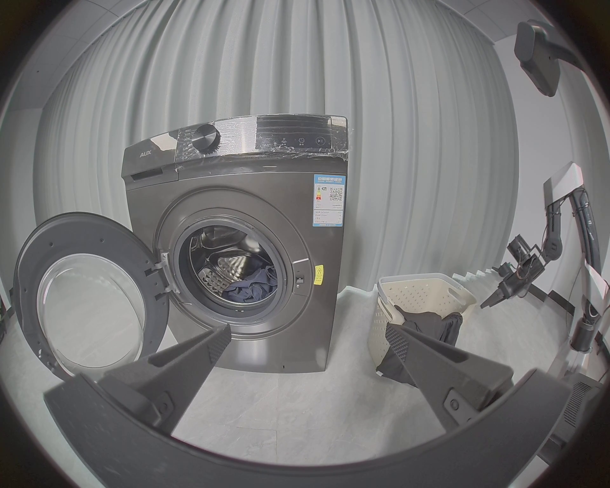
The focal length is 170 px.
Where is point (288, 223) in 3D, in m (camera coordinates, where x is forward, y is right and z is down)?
(0.357, -0.034, -0.044)

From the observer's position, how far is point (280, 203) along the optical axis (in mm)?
339

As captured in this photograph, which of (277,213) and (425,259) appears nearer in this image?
(277,213)

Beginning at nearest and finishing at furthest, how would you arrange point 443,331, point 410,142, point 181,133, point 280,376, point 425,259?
point 181,133
point 443,331
point 280,376
point 410,142
point 425,259

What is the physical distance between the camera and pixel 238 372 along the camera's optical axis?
0.545 meters

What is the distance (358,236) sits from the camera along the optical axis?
101.2cm

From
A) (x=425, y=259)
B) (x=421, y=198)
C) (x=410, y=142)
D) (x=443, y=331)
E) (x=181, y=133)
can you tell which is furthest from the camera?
(x=425, y=259)

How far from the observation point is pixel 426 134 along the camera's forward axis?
2.419ft

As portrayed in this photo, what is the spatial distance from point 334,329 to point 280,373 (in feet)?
1.185

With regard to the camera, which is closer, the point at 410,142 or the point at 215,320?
the point at 215,320

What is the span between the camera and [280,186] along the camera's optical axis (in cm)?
32.6

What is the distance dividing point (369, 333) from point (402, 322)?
0.316 m

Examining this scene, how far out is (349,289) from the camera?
3.681ft

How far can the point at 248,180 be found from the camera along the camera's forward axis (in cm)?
31.8

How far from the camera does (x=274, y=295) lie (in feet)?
1.584

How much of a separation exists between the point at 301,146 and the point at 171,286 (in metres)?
0.515

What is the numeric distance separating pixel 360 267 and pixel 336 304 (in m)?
0.291

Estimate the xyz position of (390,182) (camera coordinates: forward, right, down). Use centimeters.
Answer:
(84.2, 49.1, -34.8)

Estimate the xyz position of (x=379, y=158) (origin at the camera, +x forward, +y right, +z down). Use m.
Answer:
(0.814, 0.421, -0.477)

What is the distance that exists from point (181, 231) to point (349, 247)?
86.0 centimetres

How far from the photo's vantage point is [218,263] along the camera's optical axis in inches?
28.62

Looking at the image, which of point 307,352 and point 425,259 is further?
point 425,259

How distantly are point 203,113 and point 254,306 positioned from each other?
99.3cm
